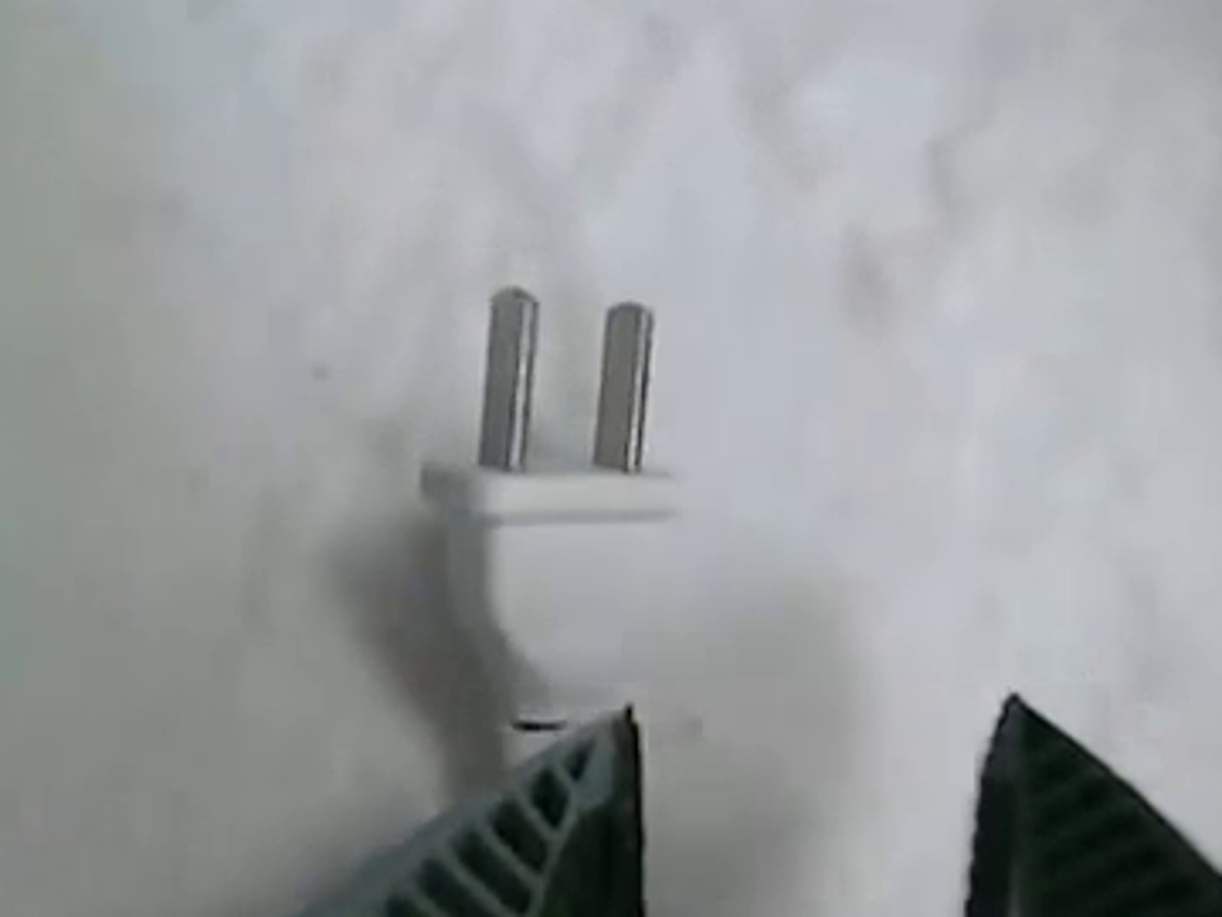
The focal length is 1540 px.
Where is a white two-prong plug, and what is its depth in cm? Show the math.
Location: (561, 558)
Edge pixels: (445, 531), (676, 497)
Apparent size = √((676 - 445)² + (531 - 497)²) = 233 px
Actual size ≈ 2.0 cm
Distance = focal length · actual size / apparent size = 1540 · 2.0 / 233 = 13.2 cm
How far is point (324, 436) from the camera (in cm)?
13.7
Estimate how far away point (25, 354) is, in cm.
13.9
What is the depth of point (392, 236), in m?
0.141
